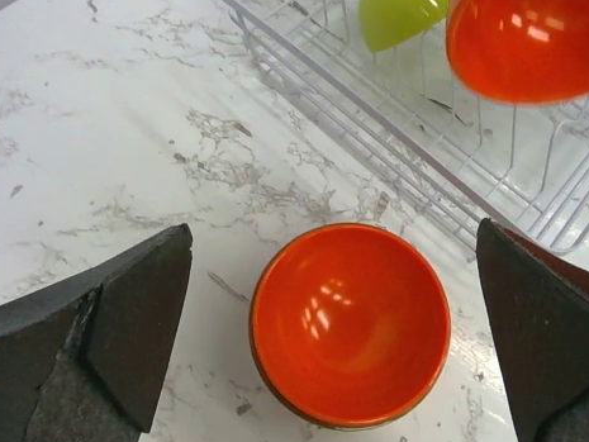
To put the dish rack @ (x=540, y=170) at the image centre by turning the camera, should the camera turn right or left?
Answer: right
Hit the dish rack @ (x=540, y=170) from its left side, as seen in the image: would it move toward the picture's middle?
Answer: no
